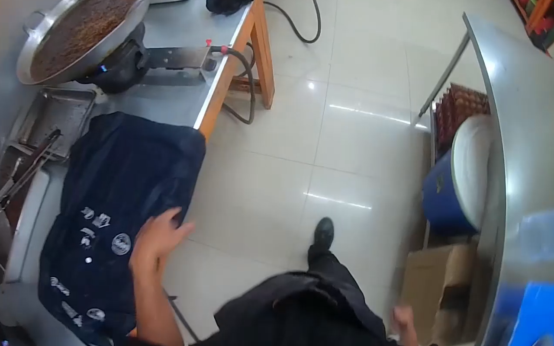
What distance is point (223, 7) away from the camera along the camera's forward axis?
83.9 cm

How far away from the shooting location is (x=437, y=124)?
137.5 cm

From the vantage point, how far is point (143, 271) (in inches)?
14.99

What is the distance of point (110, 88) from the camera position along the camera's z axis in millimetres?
790

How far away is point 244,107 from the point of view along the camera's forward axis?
1.763 metres

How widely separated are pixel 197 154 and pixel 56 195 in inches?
21.14

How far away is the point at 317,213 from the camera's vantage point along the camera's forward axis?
4.886 feet

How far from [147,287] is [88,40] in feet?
2.202

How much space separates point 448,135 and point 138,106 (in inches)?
57.63

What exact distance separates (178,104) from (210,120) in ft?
0.361

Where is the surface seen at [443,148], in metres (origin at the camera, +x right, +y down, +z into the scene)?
(0.931, -0.105, 1.262)

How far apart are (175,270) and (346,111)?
1.468 meters

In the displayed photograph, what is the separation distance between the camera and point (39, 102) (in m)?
0.779

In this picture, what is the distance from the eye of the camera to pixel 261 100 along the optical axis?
5.411ft

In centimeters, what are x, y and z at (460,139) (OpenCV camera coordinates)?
(74.5, -11.1, 88.3)

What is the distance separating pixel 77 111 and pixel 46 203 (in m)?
0.407

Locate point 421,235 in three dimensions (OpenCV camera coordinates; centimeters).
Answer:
(78.9, 34.8, 126.7)

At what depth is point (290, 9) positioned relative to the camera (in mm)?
2108
